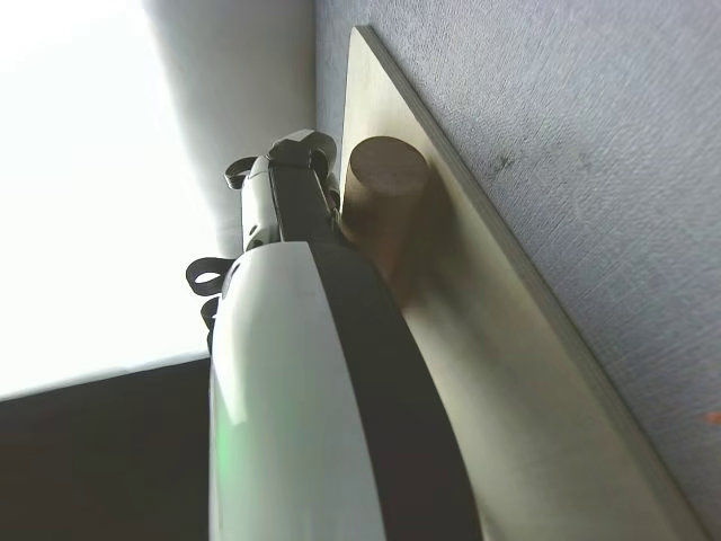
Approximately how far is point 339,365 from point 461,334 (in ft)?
0.26

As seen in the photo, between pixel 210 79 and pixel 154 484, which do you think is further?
pixel 154 484

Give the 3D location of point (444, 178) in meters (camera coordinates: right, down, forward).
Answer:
(0.023, -0.040, 0.116)

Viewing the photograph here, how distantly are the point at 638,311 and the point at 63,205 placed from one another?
1.269 feet

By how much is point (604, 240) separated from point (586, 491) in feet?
0.21

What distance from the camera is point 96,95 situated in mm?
230

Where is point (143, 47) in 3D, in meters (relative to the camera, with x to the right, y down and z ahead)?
(-0.147, -0.161, 0.217)

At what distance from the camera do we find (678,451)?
0.07 m

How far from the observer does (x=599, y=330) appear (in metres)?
0.08

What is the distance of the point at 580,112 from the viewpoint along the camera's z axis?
0.238 ft

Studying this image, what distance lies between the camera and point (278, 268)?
73 mm

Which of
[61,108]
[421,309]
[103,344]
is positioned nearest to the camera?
[421,309]

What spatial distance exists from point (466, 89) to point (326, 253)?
71mm

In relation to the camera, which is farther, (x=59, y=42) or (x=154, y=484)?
(x=154, y=484)

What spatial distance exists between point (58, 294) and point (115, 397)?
0.21 metres

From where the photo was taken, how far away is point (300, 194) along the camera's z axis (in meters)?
0.10

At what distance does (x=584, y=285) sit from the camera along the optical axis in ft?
0.27

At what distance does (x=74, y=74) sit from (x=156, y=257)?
0.565 feet

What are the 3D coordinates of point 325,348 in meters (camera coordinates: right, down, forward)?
(-0.009, 0.008, 0.062)

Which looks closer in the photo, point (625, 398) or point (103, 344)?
point (625, 398)

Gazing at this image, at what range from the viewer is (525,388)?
10.2 cm

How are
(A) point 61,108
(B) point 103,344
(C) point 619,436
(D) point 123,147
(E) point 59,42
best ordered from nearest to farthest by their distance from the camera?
1. (C) point 619,436
2. (E) point 59,42
3. (A) point 61,108
4. (D) point 123,147
5. (B) point 103,344

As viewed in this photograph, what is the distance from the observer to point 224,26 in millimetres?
220
